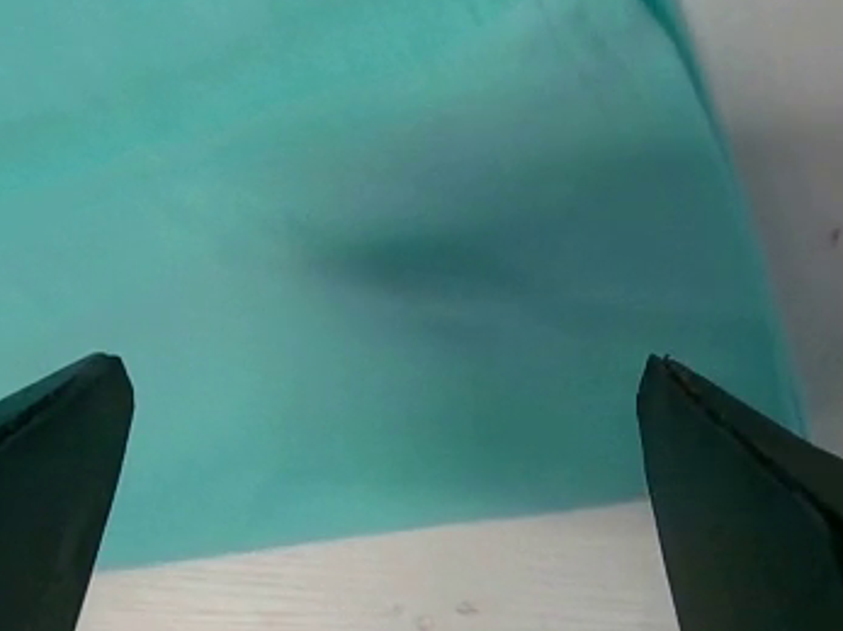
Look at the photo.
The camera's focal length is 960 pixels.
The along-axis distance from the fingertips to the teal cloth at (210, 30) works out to 8.0 centimetres.
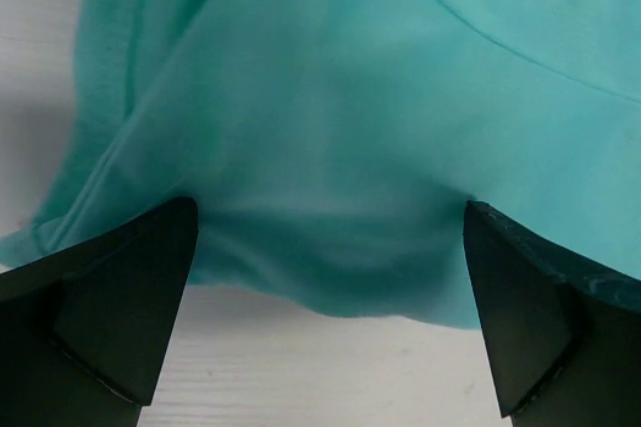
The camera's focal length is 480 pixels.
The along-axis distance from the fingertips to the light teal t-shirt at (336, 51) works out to 2.8 centimetres.
